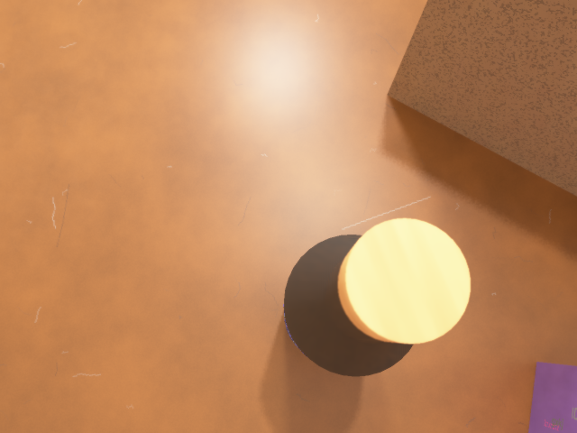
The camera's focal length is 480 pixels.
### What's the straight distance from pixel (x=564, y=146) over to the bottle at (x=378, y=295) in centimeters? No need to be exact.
27 cm

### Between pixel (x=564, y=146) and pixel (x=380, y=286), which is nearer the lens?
pixel (x=380, y=286)

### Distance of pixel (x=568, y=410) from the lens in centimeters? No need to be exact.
29 cm

